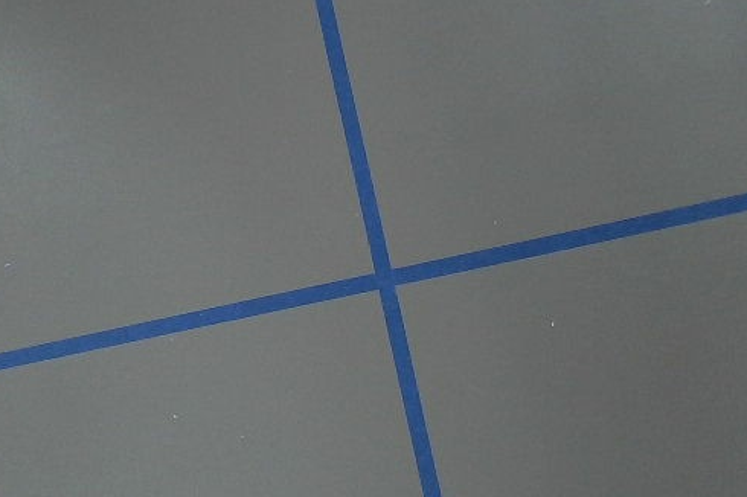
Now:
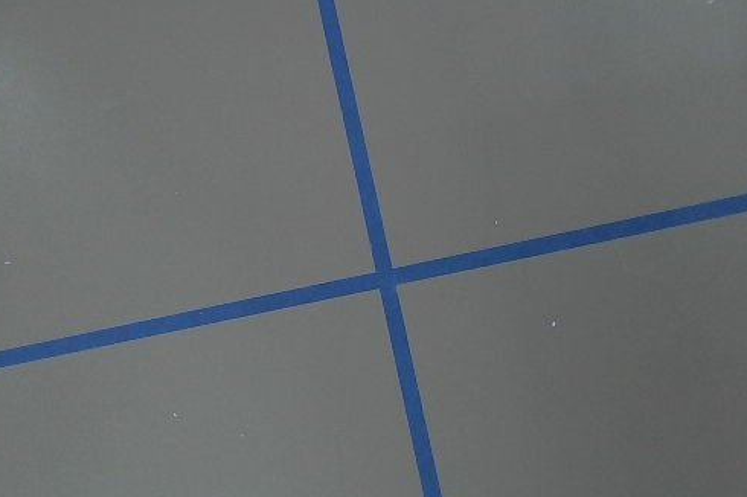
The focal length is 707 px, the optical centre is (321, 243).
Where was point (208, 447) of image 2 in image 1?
[208, 448]
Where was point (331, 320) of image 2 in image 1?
[331, 321]
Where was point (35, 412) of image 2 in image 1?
[36, 413]
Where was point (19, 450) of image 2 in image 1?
[20, 451]
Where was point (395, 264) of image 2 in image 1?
[394, 265]
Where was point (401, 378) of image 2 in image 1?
[401, 379]
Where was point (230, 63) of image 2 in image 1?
[229, 65]
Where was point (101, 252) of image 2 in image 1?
[101, 254]
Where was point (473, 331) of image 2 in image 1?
[472, 332]
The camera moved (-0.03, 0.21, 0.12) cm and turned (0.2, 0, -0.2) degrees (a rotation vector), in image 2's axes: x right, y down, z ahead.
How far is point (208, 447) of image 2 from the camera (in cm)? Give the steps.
Same point in image 1: (208, 448)
Lens distortion: small
Without the rotation = (208, 448) rotated by (-0.2, 0, 0.2) degrees = (207, 450)
Shift in y = 450 − 447 = 3 px, too small to triangulate
Estimated depth ≈ 42.7 cm
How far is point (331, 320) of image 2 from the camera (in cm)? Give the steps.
Same point in image 1: (331, 321)
Lens distortion: small
Without the rotation = (331, 321) rotated by (-0.2, 0, 0.2) degrees = (331, 324)
Shift in y = 324 − 320 = 4 px, too small to triangulate
Estimated depth ≈ 42.6 cm
